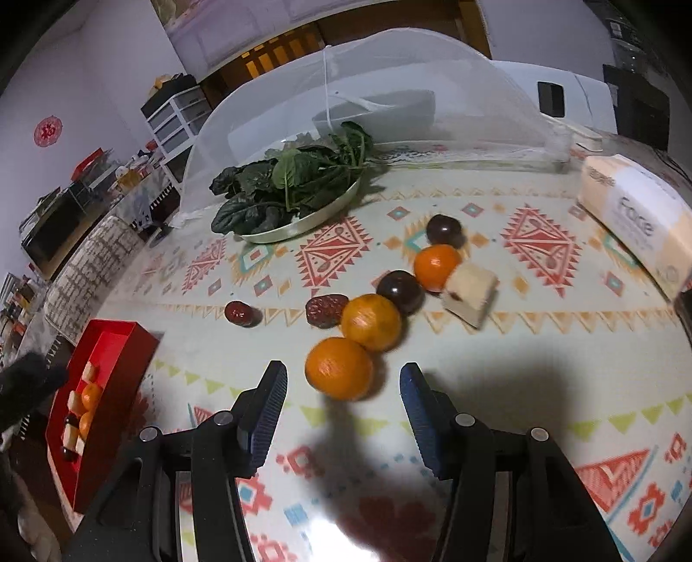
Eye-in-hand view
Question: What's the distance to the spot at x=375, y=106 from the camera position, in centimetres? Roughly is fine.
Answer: Its depth is about 33cm.

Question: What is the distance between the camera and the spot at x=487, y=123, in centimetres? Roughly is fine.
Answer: Estimated at 23cm.

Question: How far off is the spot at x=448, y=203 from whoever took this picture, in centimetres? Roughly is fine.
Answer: Its depth is about 23cm.

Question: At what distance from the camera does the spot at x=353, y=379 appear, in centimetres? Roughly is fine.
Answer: I'd say 12cm.

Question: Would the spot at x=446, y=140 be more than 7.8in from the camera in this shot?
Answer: Yep

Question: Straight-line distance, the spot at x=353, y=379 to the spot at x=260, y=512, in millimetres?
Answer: Just about 99mm.

